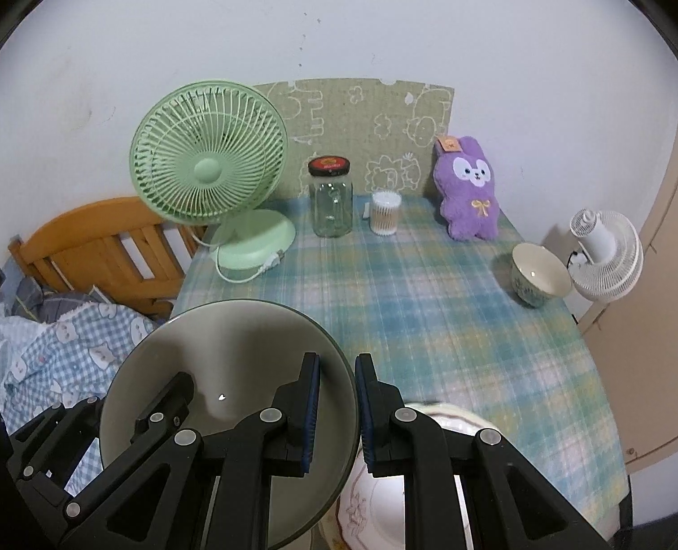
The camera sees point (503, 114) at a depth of 45.5cm.
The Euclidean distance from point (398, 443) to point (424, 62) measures 57.7cm.
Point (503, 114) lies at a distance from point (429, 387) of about 57.6cm.
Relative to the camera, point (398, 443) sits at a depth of 6.7cm.
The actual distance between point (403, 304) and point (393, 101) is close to 38.6cm.
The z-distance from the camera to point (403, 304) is 40.4cm.
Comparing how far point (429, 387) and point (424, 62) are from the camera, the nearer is point (429, 387).
